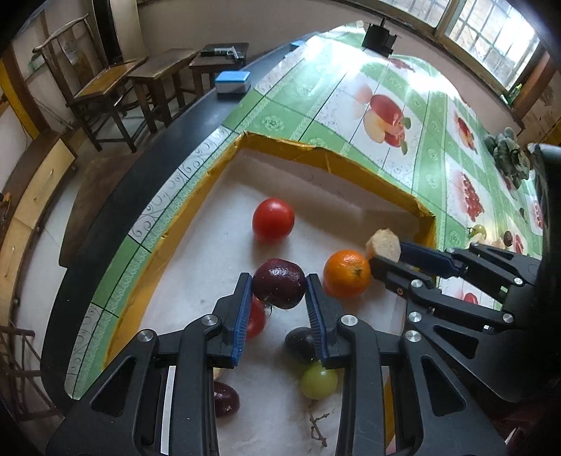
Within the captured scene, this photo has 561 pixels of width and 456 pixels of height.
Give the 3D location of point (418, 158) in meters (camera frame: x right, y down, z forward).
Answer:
(0.191, -0.096, 0.238)

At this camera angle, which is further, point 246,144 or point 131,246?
point 246,144

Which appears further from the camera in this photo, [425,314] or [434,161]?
[434,161]

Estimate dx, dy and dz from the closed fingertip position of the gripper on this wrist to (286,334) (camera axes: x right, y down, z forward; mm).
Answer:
(6, 43, 15)

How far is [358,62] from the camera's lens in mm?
237

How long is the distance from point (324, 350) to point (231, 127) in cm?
20.4

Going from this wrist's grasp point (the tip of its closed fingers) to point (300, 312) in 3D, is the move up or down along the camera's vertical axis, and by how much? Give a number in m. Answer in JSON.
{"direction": "down", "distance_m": 0.028}

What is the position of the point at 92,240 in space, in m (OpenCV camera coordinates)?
(-0.178, 0.011, 0.151)

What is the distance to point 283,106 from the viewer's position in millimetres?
208

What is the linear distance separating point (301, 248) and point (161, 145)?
0.598 feet

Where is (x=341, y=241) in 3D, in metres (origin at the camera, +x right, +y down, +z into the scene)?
(0.054, 0.010, 0.178)

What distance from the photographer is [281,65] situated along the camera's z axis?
0.215 meters

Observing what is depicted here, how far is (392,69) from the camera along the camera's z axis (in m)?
0.244

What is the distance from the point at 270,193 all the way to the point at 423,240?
0.470 ft

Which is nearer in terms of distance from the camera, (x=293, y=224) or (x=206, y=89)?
(x=293, y=224)

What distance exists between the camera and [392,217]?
0.181 m

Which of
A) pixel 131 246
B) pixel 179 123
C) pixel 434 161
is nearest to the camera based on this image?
pixel 131 246

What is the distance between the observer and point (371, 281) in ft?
0.552

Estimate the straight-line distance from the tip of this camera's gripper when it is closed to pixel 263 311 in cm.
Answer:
2.1

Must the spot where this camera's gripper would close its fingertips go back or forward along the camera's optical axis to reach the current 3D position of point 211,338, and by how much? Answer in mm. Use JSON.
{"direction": "back", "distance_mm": 57}

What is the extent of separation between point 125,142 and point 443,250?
1609mm

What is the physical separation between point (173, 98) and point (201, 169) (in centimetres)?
148.5

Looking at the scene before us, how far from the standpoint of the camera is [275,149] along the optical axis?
17.2 cm

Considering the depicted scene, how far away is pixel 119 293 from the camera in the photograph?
0.122m

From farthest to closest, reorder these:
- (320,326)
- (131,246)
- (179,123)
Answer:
(179,123) > (131,246) > (320,326)

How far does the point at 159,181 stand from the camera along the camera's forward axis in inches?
7.12

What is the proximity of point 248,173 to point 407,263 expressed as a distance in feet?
0.512
